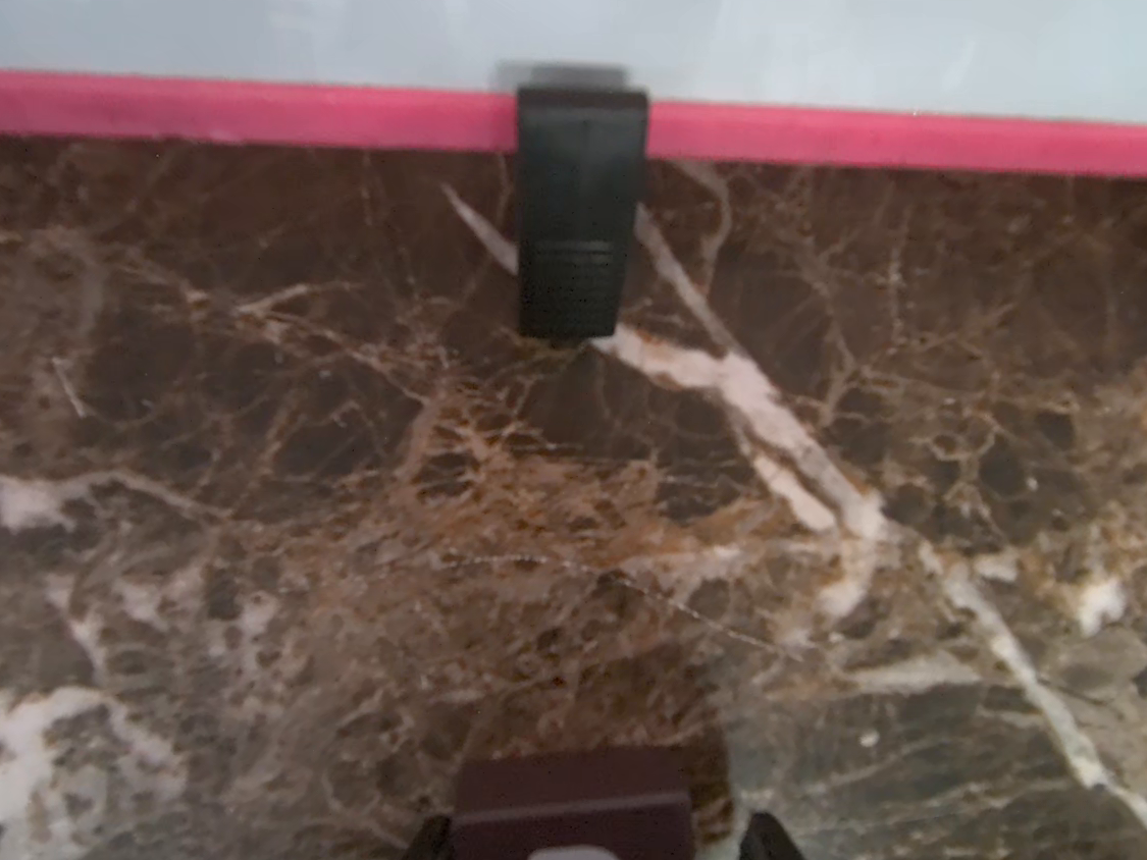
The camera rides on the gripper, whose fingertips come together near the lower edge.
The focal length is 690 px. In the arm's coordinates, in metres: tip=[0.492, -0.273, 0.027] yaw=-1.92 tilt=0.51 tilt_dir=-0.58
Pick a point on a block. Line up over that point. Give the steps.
Block: at (568, 827)
Spot straight below the gripper: (596, 853)
Error right in the picture ≈ -0.004 m
Error up in the picture ≈ 0.008 m
Picture right, in the arm's axes = (cos(yaw), sin(yaw)) = (cos(-1.92), sin(-1.92)) = (-0.342, -0.940)
Picture up, in the arm's axes = (-sin(yaw), cos(yaw)) = (0.940, -0.342)
Move = error right * picture right + error up * picture up = -0.004 * (-0.342, -0.940) + 0.008 * (0.940, -0.342) = (0.009, 0.001) m
New position = tip + move = (0.492, -0.273) + (0.009, 0.001) = (0.501, -0.272) m
Length of the move = sqrt(0.009^2 + 0.001^2) = 0.009 m
Lined up before moving (within 0.02 m)? 0.009 < 0.02, so yes
